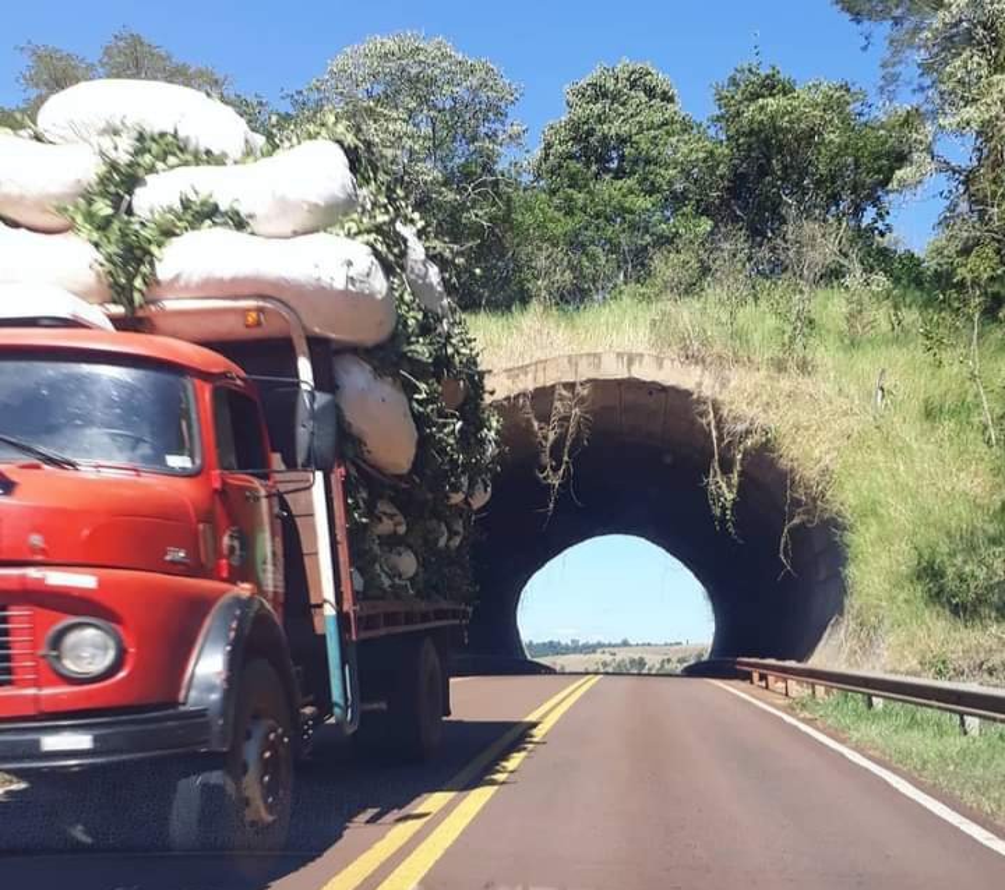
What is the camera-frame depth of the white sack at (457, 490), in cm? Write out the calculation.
Edges: (461, 475), (455, 505)
Real size parallel to the image plane ≈ 26.2 cm
Apparent size = √((461 - 455)² + (505 - 475)²) = 31 px
Focal length ≈ 1240 px
Distance = focal length · real size / apparent size = 1240 · 26.2 / 31 = 1048.0 cm
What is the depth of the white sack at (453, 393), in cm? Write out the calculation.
Edges: (453, 377), (453, 410)
Real size parallel to the image plane ≈ 27.7 cm
Apparent size = 410 - 377 = 33 px
Distance = focal length · real size / apparent size = 1240 · 27.7 / 33 = 1040.8 cm
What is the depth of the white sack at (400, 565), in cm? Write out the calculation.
Edges: (383, 563), (418, 563)
Real size parallel to the image plane ≈ 28.2 cm
Apparent size = 418 - 383 = 35 px
Distance = focal length · real size / apparent size = 1240 · 28.2 / 35 = 999.1 cm
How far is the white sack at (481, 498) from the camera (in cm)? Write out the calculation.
Edges: (488, 482), (473, 511)
Real size parallel to the image plane ≈ 31.7 cm
Apparent size = √((488 - 473)² + (511 - 482)²) = 33 px
Distance = focal length · real size / apparent size = 1240 · 31.7 / 33 = 1191.2 cm
